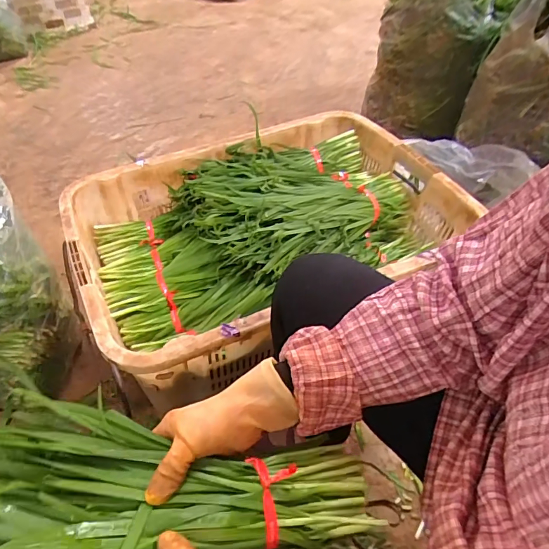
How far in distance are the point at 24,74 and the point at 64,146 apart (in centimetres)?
69.7

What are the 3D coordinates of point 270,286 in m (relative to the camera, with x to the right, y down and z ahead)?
(-0.011, 0.022, 0.659)

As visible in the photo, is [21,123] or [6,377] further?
[21,123]

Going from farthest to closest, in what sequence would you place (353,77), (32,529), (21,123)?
(353,77) > (21,123) > (32,529)

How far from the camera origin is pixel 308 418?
1.246 ft

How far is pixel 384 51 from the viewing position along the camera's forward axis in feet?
4.188

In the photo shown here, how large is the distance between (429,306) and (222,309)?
1.252ft

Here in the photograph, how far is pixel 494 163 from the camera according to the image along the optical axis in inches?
42.09

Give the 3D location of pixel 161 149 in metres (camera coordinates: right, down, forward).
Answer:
(-0.419, -0.449, 1.475)

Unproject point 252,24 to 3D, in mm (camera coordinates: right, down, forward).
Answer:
(-133, -1268, 2187)

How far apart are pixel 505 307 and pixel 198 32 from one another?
2.304 metres

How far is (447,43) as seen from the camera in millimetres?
1171

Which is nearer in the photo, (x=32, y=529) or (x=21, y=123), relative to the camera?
(x=32, y=529)

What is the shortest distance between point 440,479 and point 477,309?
6.27 inches

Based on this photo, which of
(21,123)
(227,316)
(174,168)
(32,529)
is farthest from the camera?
(21,123)

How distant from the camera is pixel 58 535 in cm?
28.8

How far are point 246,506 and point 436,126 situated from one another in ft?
4.180

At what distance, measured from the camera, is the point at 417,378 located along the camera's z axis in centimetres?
37.9

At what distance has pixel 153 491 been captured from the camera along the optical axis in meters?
0.330

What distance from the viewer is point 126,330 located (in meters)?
0.681

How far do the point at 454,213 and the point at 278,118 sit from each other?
1.095m

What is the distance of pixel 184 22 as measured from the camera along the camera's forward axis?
2.258m

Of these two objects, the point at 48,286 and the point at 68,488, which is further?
the point at 48,286
